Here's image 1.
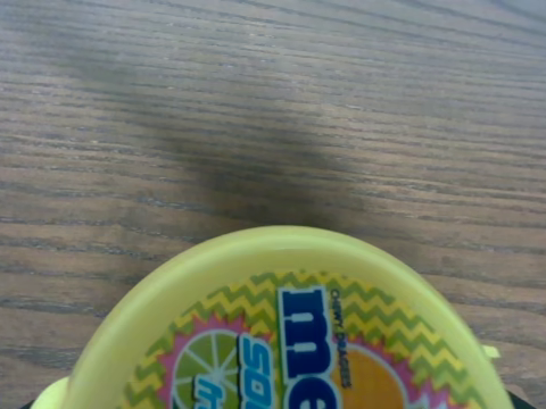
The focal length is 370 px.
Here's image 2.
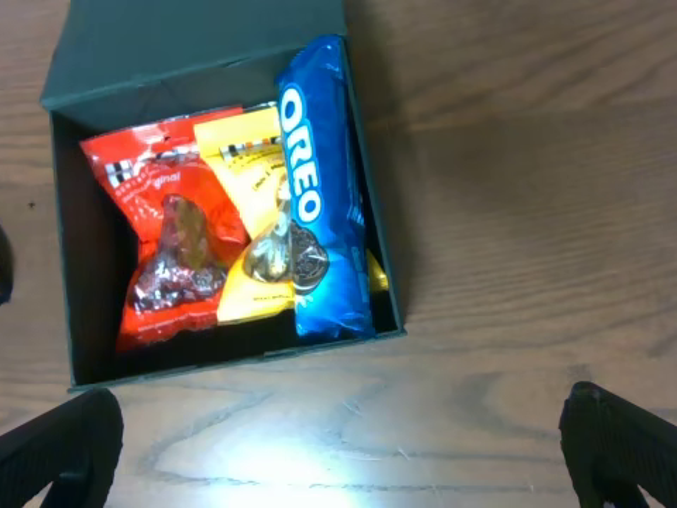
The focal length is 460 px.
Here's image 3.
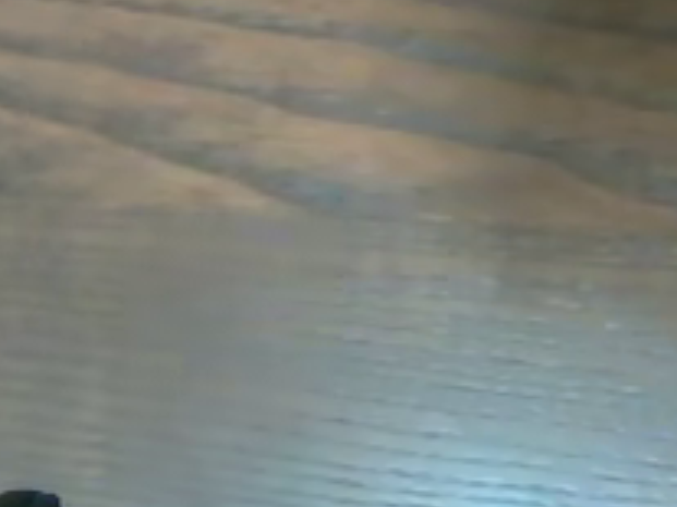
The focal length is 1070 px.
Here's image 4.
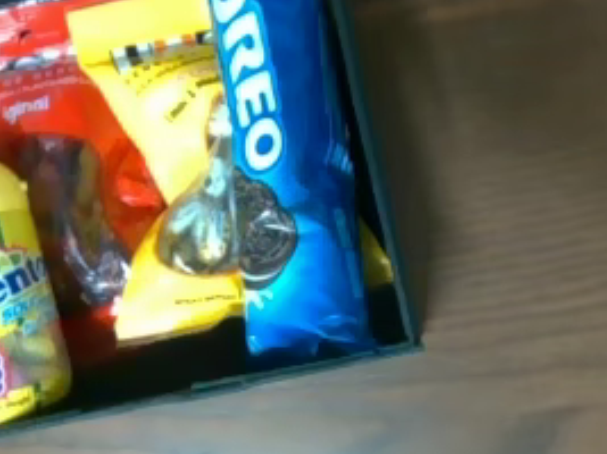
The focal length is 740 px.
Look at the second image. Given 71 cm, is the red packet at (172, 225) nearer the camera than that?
Yep.
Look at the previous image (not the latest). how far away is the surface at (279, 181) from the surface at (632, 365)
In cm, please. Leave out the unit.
8.3
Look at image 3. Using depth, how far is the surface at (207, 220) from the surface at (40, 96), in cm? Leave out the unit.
4.7
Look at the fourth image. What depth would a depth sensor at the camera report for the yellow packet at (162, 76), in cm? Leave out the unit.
30.1
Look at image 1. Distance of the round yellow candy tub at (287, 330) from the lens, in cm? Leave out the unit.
6.7
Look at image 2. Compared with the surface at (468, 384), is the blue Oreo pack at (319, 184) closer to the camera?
Yep.
